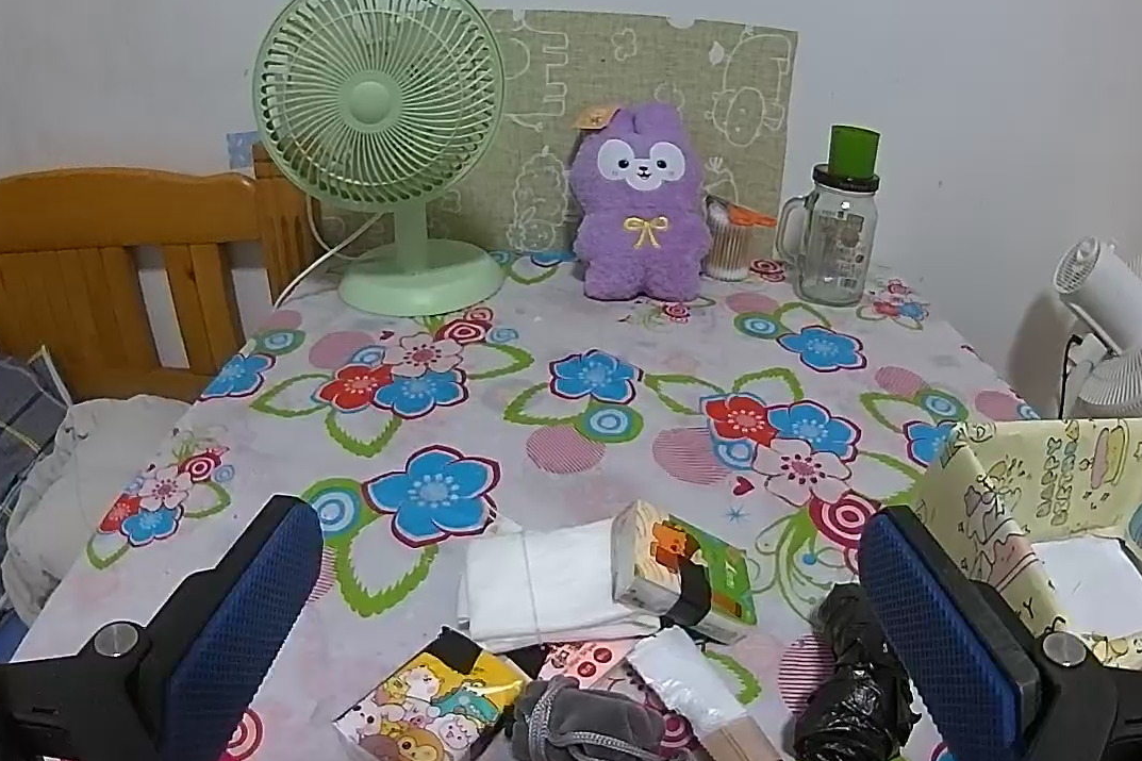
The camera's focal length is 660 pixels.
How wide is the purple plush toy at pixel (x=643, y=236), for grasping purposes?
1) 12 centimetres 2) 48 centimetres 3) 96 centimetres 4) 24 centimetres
1)
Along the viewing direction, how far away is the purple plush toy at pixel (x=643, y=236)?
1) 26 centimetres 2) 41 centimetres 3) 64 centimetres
3)
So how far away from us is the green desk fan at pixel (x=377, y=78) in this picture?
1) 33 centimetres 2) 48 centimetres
2)
